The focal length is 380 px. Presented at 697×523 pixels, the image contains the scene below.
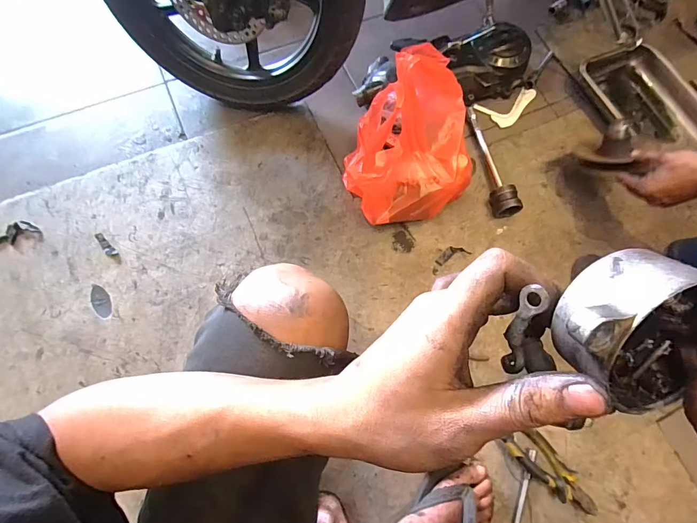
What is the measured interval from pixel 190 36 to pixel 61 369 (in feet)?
2.232

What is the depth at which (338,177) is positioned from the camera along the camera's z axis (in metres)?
0.805

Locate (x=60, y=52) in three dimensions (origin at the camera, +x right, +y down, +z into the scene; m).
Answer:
(-0.796, -0.579, 1.041)

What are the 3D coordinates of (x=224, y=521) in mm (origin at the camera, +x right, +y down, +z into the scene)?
(-97, 203, 295)

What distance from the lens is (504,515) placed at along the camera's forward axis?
63.3 cm

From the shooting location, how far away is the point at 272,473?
0.978ft

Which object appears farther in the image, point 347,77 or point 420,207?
point 347,77

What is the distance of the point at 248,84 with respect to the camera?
80.6 cm

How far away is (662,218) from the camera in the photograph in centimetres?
81.8

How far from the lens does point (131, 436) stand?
0.243 m

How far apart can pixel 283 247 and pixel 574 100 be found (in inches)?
30.58

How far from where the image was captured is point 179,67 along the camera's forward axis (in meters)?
0.772

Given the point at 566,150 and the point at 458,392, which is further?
the point at 566,150

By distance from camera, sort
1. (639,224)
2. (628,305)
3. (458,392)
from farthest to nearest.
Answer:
1. (639,224)
2. (458,392)
3. (628,305)

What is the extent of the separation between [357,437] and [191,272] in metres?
0.633

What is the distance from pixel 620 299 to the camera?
0.455ft

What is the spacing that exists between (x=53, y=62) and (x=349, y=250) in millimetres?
966

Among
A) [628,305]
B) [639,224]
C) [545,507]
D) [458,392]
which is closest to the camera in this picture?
[628,305]

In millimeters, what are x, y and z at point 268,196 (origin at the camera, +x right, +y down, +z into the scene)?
(-169, -137, 793)

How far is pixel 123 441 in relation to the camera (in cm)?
24.3

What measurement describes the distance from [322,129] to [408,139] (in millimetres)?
251

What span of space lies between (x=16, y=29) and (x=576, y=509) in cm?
177.7

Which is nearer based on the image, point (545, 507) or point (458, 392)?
point (458, 392)
